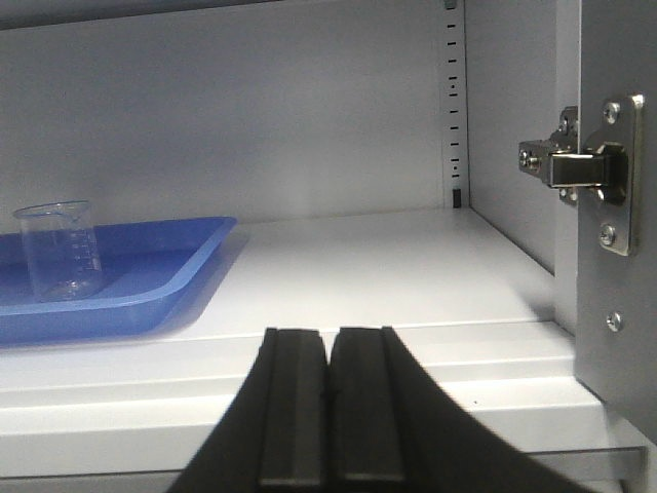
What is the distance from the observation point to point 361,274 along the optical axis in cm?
42.4

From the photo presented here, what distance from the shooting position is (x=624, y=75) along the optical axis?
0.650 feet

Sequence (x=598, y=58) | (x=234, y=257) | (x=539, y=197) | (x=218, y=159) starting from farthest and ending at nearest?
1. (x=218, y=159)
2. (x=234, y=257)
3. (x=539, y=197)
4. (x=598, y=58)

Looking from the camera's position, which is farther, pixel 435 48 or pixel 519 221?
pixel 435 48

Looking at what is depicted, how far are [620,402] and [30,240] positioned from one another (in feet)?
1.316

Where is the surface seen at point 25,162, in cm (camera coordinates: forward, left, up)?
(67.1, 39.7, 9.0)

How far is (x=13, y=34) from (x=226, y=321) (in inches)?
20.90

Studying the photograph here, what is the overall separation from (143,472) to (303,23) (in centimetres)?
52.9

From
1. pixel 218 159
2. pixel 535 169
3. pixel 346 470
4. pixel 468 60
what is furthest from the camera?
pixel 218 159

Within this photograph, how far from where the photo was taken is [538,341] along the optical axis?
0.922ft

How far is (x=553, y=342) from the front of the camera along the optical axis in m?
0.278

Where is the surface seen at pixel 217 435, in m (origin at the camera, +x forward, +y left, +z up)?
(0.077, 0.017, -0.031)

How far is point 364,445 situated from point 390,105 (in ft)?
1.964

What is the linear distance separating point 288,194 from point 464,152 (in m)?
0.229

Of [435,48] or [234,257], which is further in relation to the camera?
[435,48]

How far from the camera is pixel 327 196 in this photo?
0.667 metres

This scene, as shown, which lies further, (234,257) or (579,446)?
(234,257)

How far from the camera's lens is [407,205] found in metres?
0.664

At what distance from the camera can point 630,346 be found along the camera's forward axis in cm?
20.8

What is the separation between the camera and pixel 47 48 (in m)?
0.640

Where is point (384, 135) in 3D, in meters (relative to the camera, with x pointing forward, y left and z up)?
(0.647, -0.070, 0.122)

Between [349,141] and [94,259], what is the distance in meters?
0.341

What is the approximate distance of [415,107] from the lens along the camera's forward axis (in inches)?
25.12
